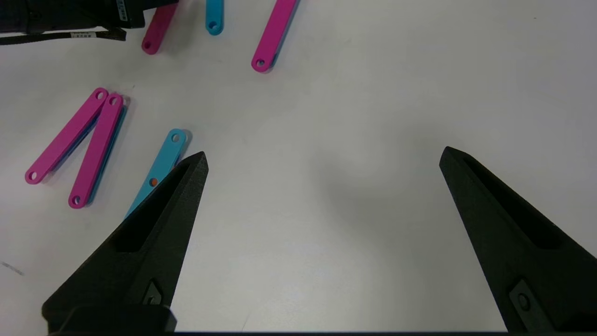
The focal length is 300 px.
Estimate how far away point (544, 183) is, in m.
0.27
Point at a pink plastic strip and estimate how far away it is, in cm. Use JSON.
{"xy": [77, 125], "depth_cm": 33.1}
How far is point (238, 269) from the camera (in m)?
0.28
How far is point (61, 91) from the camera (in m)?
0.36
